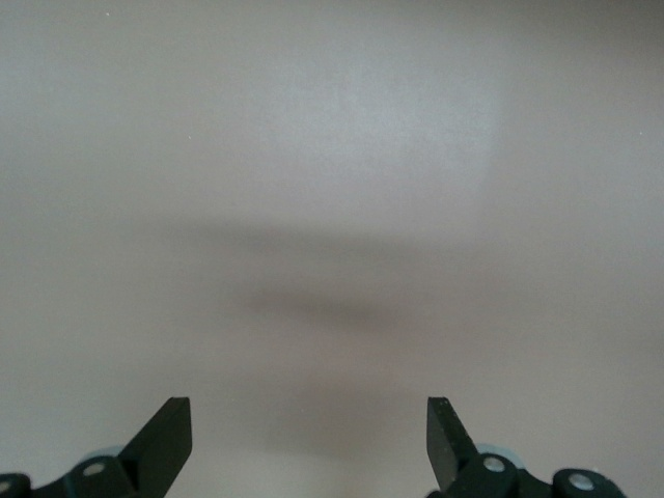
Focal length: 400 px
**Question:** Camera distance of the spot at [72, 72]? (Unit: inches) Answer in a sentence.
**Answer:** The z-distance from the camera to the spot at [72, 72] is 19.4in.

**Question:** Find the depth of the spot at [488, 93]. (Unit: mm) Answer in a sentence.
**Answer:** From the viewpoint of this photo, the spot at [488, 93] is 485mm away.

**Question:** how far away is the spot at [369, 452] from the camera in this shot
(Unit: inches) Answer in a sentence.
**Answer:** The distance from the camera to the spot at [369, 452] is 23.4in.

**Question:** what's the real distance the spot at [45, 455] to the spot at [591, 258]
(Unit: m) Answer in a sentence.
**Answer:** As the crow flies, the spot at [45, 455] to the spot at [591, 258] is 0.839m.

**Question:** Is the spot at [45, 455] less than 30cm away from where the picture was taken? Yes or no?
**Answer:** no

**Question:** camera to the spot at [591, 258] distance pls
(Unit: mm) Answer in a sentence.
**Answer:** From the viewpoint of this photo, the spot at [591, 258] is 525mm away.

